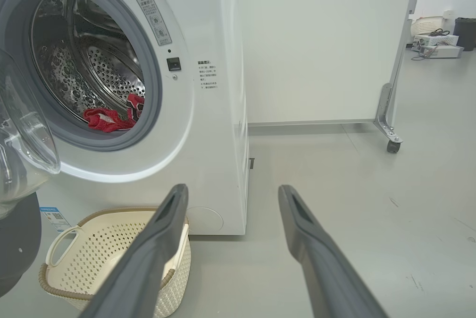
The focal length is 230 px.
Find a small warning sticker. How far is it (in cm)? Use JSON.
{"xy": [51, 211], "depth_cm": 63.8}
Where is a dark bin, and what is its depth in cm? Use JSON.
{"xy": [468, 26], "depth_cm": 214.0}
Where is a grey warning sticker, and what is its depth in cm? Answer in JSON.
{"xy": [166, 39], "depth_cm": 37.3}
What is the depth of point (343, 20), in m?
0.807
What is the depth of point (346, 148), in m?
0.970
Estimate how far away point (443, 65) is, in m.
1.855
